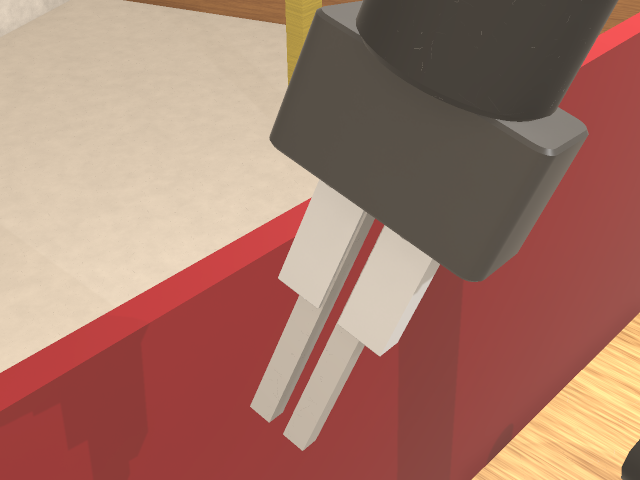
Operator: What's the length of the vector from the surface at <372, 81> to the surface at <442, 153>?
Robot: roughly 1.3 in
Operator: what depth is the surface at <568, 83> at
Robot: roughly 10.8 in
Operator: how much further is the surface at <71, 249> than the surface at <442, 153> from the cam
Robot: roughly 85.9 in
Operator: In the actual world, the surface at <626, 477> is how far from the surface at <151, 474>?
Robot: roughly 15.1 in
